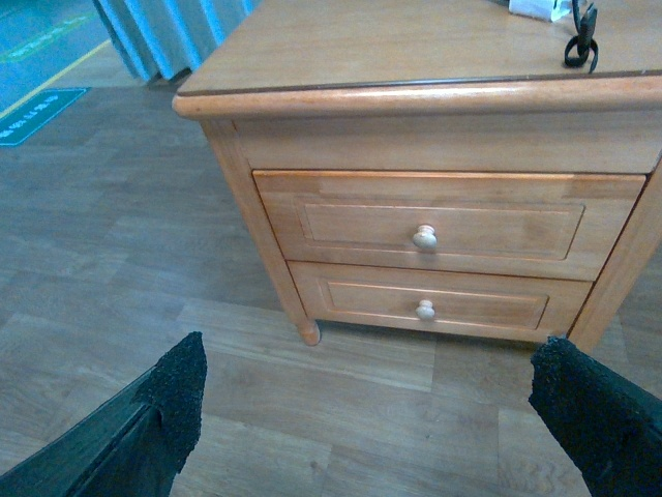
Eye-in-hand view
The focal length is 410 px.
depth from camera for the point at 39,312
About 0.924 m from the camera.

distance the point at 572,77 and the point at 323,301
Around 0.419 m, point to point.

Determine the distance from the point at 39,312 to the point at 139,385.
Estimated: 1.058 m.

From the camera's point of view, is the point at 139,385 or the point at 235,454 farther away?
The point at 235,454 is further away.

